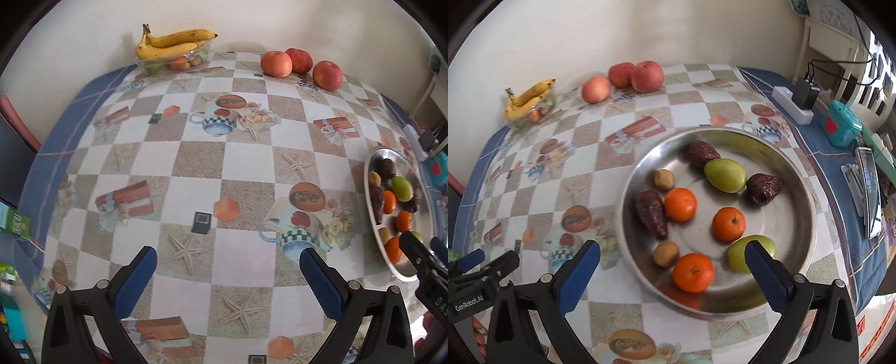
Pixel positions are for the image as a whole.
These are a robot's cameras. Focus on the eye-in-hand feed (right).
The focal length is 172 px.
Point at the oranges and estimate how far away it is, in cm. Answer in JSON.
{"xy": [680, 204], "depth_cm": 18.0}
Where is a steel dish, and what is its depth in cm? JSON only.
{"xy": [809, 224], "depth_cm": 15.2}
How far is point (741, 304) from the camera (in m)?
0.13
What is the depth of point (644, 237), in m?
0.18
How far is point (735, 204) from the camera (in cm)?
20.5
